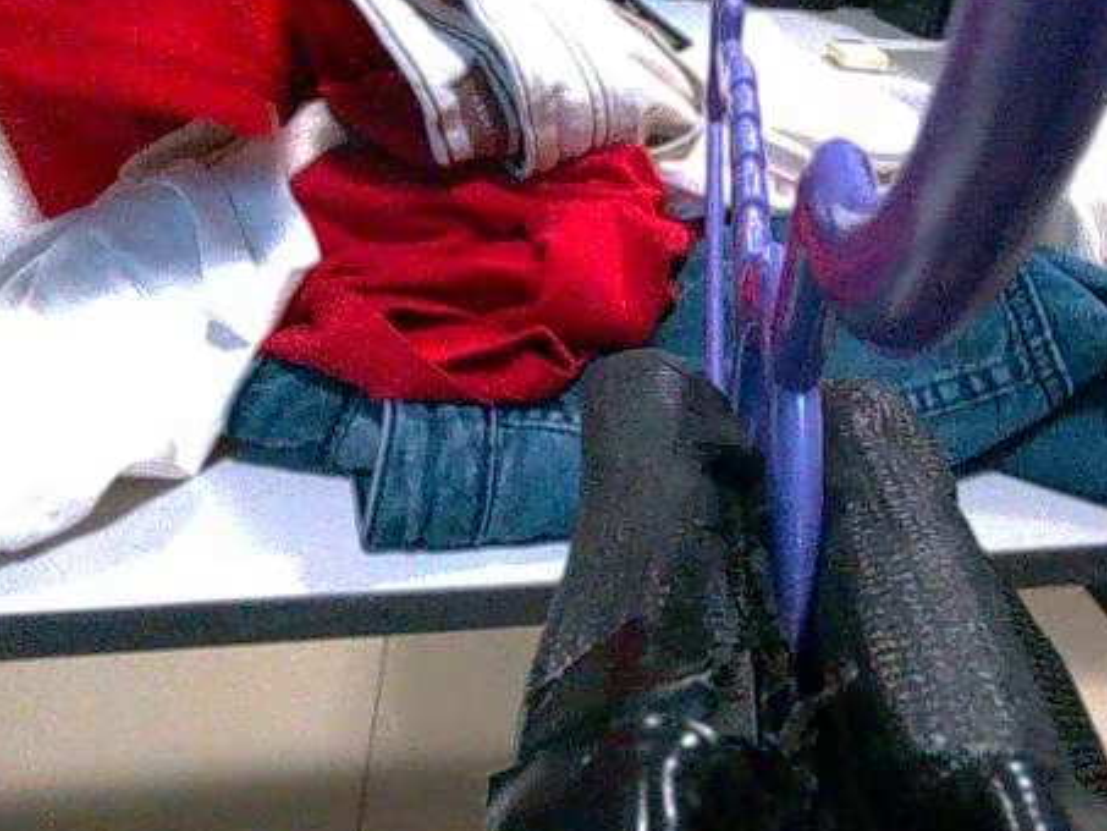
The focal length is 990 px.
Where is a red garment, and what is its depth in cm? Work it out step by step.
Pixel: (482, 284)
Edges: (311, 274), (668, 274)
Apparent span = 668 - 311 = 357 px
Physical span ~ 12.0 cm
Distance = focal length * physical span / apparent span = 990 * 12.0 / 357 = 33.3 cm
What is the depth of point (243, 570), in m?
0.28
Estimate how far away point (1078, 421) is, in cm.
33.0
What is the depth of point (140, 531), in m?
0.29
